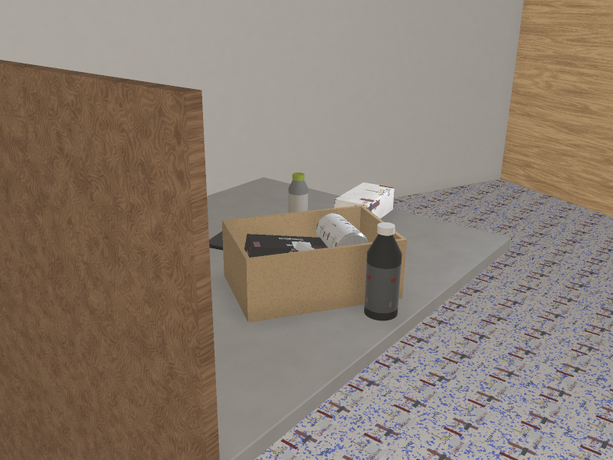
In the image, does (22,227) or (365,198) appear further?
(365,198)

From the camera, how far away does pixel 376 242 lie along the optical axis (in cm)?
105.9

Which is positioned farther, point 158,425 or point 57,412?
point 57,412

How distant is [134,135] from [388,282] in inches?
22.57

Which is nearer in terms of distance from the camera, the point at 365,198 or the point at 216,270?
the point at 216,270

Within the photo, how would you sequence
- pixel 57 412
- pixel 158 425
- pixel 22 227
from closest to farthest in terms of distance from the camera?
pixel 158 425 → pixel 22 227 → pixel 57 412

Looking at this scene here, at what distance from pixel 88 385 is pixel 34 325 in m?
0.13

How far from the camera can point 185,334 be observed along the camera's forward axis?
664 mm

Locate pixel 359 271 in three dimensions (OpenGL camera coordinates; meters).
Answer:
(0.096, -0.074, -1.117)

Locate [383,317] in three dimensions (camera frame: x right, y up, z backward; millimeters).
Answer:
(136, -154, -1088)

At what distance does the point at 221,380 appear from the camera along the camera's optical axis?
919 mm

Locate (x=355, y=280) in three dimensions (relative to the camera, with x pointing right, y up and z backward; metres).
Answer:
(0.088, -0.091, -1.121)

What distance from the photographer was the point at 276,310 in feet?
3.57

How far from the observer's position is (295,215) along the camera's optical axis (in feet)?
4.11

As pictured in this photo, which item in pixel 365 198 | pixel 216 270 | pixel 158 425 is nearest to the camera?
pixel 158 425

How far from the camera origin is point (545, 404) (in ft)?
7.74

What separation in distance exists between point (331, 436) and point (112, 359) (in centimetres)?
154.3

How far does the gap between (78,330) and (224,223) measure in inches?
16.99

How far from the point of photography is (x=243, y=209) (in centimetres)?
162.3

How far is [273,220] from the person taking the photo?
1239mm

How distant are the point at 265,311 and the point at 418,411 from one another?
1428 mm

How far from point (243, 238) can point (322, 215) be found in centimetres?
17.0

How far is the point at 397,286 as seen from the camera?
3.536 ft
